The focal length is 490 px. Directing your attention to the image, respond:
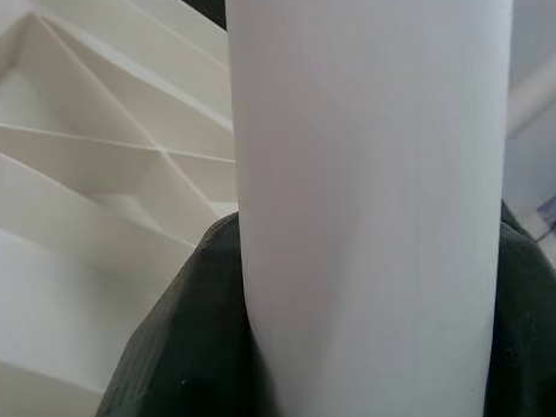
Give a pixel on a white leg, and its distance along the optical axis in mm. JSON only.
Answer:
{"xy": [368, 185], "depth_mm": 54}

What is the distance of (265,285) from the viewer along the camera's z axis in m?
0.061

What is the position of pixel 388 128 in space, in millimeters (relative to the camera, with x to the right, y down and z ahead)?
(12, -9, 53)

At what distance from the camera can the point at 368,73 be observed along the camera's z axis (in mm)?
53

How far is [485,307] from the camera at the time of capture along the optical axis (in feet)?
0.193

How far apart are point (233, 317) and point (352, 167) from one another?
2.4cm

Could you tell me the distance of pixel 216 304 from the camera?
0.210 ft

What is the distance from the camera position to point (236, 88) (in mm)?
62

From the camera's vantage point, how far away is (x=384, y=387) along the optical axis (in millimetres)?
56

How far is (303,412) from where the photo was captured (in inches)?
2.37

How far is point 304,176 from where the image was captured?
0.056m

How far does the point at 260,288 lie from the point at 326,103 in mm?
24

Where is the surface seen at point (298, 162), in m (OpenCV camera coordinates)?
(0.002, -0.005, 0.056)
